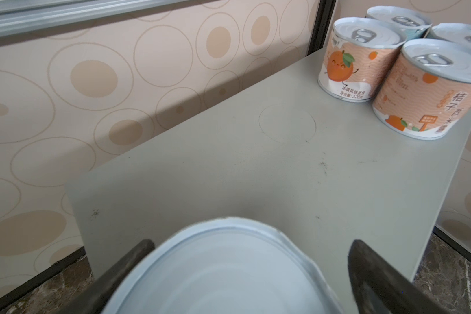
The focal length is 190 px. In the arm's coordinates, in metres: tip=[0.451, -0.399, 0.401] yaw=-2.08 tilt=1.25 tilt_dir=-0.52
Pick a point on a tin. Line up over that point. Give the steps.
Tin: at (442, 76)
Going straight down, the gripper lands at: (248, 271)
Error right in the picture ≈ 0.156 m
Error up in the picture ≈ 0.113 m
Picture right, in the arm's axes = (cos(yaw), sin(yaw)) = (cos(-2.08), sin(-2.08)) = (-0.487, -0.873)
Picture up, in the arm's axes = (-sin(yaw), cos(yaw)) = (0.873, -0.487)
Move = error right · picture right + error up · picture up = 0.156 · (-0.487, -0.873) + 0.113 · (0.873, -0.487) = (0.023, -0.191) m
New position = tip + move = (0.451, -0.399) + (0.023, -0.191) = (0.474, -0.590) m
Length of the move = √(0.023² + (-0.191)²) = 0.192 m
Lined up to begin with (within 0.02 m)? 0.192 ≥ 0.02, so no
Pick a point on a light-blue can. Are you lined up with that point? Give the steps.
Light-blue can: at (407, 19)
Going straight down, the gripper lands at: (248, 271)
Error right in the picture ≈ 0.196 m
Error up in the picture ≈ 0.236 m
Picture right, in the arm's axes = (cos(yaw), sin(yaw)) = (cos(-2.08), sin(-2.08)) = (-0.487, -0.873)
Picture up, in the arm's axes = (-sin(yaw), cos(yaw)) = (0.873, -0.487)
Move = error right · picture right + error up · picture up = 0.196 · (-0.487, -0.873) + 0.236 · (0.873, -0.487) = (0.111, -0.286) m
New position = tip + move = (0.451, -0.399) + (0.111, -0.286) = (0.562, -0.685) m
Length of the move = √(0.111² + (-0.286)²) = 0.307 m
Lined up (within 0.02 m)? 0.307 ≥ 0.02, so no
